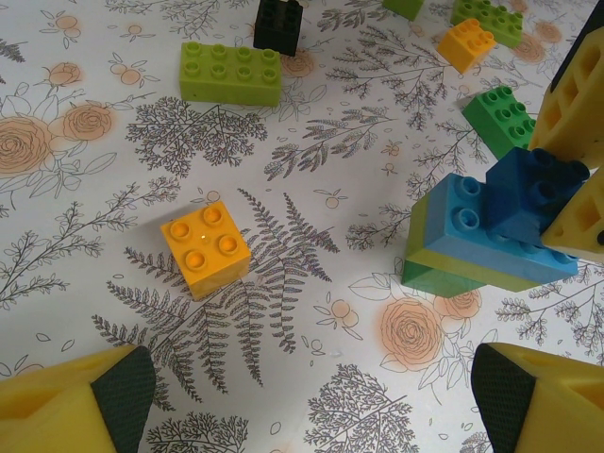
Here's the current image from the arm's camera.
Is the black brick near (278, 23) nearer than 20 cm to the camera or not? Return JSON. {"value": false}
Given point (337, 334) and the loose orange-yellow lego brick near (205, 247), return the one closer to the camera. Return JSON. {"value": "loose orange-yellow lego brick near (205, 247)"}
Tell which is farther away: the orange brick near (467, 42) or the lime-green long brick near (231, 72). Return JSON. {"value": "orange brick"}
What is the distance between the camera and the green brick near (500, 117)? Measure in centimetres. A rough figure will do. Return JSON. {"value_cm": 26}
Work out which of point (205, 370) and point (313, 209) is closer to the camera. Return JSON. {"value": "point (205, 370)"}
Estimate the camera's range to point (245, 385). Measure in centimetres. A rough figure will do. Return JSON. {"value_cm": 19}
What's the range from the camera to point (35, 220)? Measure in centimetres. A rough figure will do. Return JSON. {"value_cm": 20}
